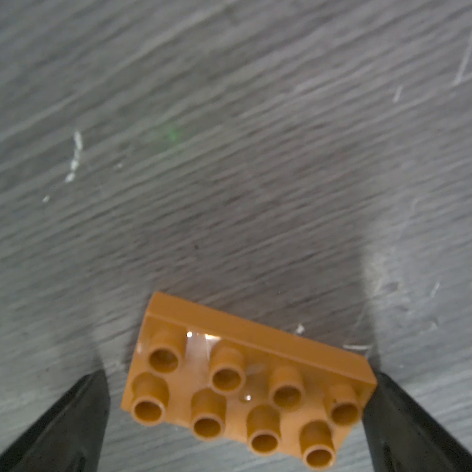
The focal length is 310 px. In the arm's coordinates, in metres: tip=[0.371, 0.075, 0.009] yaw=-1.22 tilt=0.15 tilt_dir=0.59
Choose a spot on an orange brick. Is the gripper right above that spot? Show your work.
Orange brick: pixel (226, 376)
Spot straight below the gripper: (246, 387)
Error right in the picture ≈ -0.004 m
Error up in the picture ≈ 0.014 m
Picture right, in the arm's axes = (cos(yaw), sin(yaw)) = (cos(-1.22), sin(-1.22)) = (0.344, -0.939)
Picture up, in the arm's axes = (-sin(yaw), cos(yaw)) = (0.939, 0.344)
Move = error right × picture right + error up × picture up = -0.004 × (0.344, -0.939) + 0.014 × (0.939, 0.344) = (0.012, 0.009) m
Target = tip + move = (0.371, 0.075) + (0.012, 0.009) = (0.383, 0.084) m
Distance to move = √(0.012² + 0.009²) = 0.015 m
Lined up (within 0.02 m)? 0.015 < 0.02, so yes
